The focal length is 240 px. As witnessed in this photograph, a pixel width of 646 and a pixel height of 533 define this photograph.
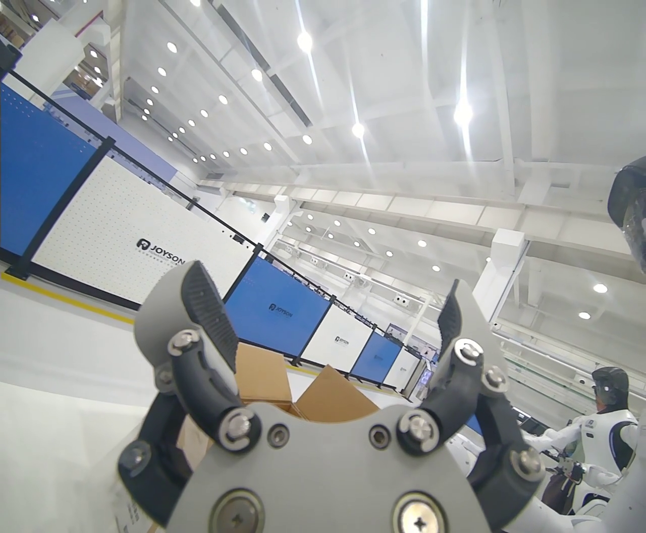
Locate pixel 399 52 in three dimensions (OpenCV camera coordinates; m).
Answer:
(1.761, -5.503, 5.909)

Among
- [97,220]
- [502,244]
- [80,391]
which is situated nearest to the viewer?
[80,391]

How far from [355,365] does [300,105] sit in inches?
367.92

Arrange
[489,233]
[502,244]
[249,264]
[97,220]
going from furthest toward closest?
[489,233], [502,244], [249,264], [97,220]

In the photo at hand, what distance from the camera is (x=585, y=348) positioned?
8.536 m

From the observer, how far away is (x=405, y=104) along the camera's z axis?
7049mm

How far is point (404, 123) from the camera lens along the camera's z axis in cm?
765.1

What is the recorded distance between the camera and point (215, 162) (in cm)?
1442.1

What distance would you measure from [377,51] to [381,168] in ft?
13.423

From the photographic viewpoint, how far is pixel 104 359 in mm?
1412

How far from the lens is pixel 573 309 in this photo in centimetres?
862.7

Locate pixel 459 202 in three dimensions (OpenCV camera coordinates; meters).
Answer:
(4.564, -2.263, 8.487)

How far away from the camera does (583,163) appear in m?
5.905

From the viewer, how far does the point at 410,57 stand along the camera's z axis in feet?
19.358

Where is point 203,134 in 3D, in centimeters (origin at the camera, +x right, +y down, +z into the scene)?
(-719.3, -749.0, 1332.0)

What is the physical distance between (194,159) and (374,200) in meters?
11.280

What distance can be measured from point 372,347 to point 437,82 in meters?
6.905

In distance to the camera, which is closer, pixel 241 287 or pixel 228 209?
pixel 241 287

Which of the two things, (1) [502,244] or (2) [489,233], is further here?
(2) [489,233]

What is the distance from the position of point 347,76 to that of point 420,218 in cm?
523.0

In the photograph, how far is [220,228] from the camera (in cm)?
233.7

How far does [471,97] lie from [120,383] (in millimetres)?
8553

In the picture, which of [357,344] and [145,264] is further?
[357,344]
